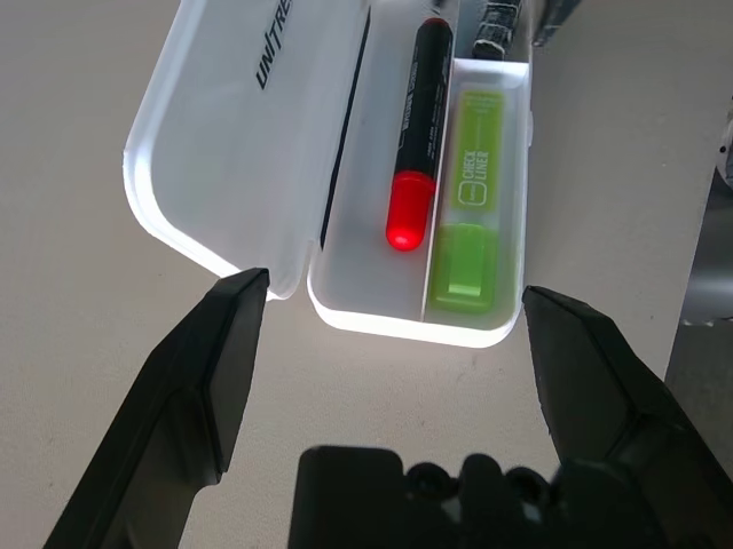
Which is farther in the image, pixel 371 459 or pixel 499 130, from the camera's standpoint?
pixel 499 130

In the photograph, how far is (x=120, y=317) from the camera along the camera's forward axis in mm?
203

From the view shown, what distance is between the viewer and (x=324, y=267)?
19.8 centimetres

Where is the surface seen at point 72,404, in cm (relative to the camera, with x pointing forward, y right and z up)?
(19.1, -12.5, -5.5)

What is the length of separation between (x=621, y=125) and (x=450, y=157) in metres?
0.089

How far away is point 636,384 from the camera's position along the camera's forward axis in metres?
0.079

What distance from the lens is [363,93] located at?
0.227 m

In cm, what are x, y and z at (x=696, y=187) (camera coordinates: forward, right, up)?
(19.5, 14.7, 4.0)

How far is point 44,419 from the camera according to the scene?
190 mm

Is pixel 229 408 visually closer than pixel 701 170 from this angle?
Yes

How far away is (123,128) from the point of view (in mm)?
244

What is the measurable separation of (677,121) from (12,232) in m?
0.333

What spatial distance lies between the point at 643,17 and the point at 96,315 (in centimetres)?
31.5

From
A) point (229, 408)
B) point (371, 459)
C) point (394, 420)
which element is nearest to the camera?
point (371, 459)

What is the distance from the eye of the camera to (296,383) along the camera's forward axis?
0.603 ft

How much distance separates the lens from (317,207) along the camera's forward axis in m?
0.199

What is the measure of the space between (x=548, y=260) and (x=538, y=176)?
4.3cm

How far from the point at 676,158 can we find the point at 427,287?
133 millimetres

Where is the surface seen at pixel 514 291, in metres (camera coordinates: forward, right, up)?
(0.181, 0.061, -0.006)

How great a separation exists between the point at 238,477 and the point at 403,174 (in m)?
0.140

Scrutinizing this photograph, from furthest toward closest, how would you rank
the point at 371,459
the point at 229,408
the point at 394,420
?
the point at 394,420 > the point at 229,408 > the point at 371,459

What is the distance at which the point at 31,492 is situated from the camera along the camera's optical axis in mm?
180

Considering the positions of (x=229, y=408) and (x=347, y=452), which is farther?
(x=229, y=408)
